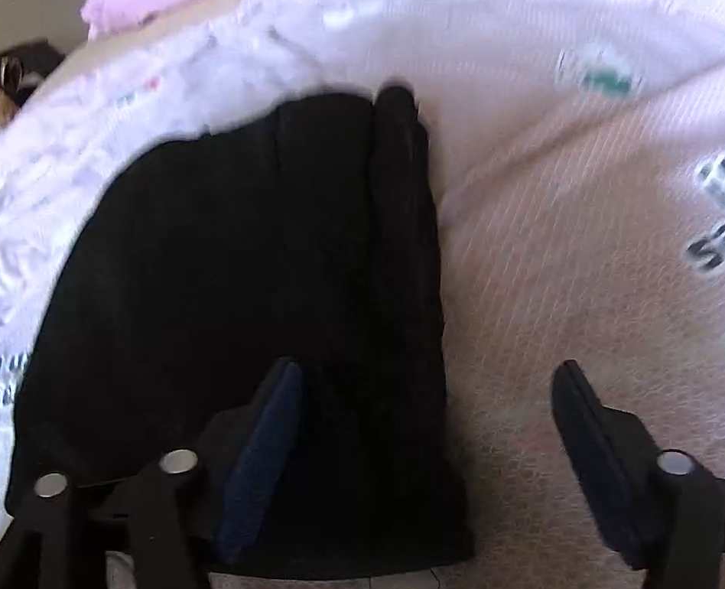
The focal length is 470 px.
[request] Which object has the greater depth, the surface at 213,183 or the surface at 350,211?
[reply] The surface at 213,183.
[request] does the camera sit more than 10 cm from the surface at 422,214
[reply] Yes.
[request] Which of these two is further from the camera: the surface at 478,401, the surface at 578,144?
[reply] The surface at 578,144.
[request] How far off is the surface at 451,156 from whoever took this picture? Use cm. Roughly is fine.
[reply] Around 24 cm.
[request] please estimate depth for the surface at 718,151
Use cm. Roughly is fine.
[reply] Around 17 cm.
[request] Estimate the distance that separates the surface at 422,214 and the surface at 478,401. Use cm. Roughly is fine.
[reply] Around 8 cm.
